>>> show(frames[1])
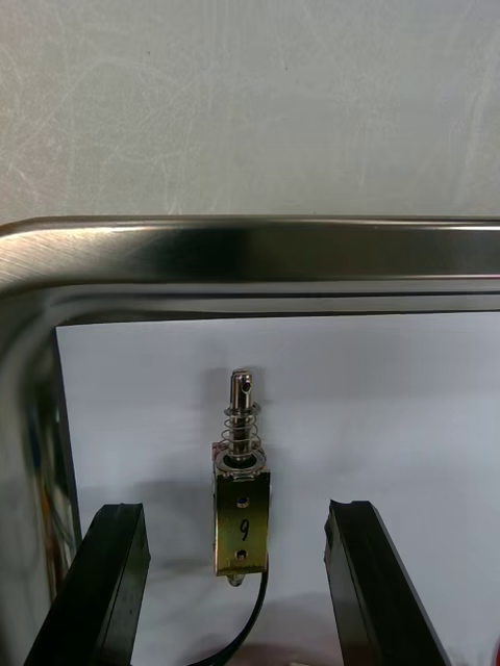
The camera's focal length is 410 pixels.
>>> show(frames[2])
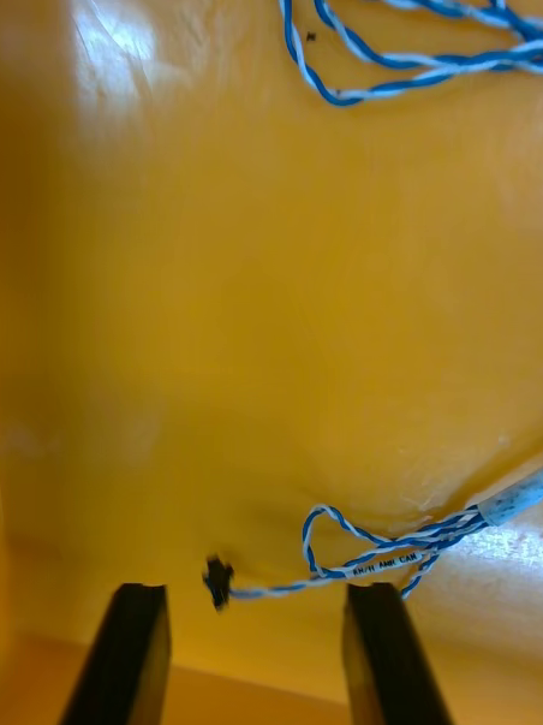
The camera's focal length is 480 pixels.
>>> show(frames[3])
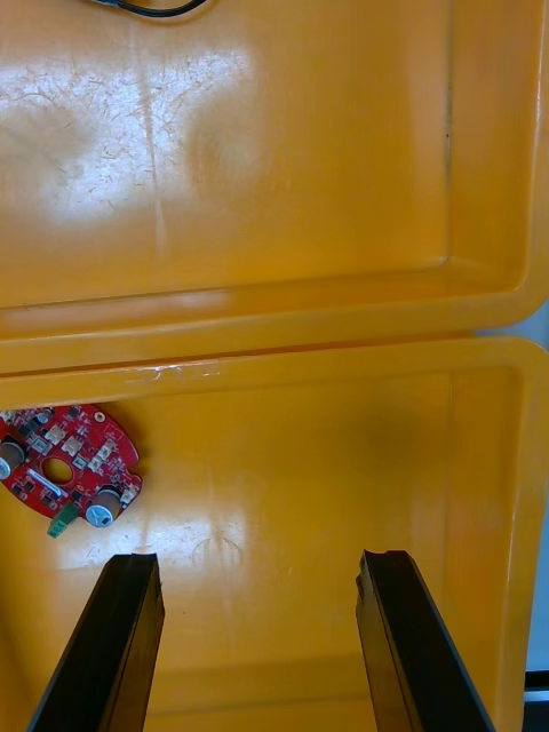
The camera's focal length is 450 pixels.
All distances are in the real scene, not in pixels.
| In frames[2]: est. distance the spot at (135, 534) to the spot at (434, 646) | 10.5 centimeters |
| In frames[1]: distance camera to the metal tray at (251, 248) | 7.2 centimeters |
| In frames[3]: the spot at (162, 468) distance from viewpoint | 27.3 centimeters |
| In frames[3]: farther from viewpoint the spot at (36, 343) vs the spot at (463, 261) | the spot at (463, 261) |
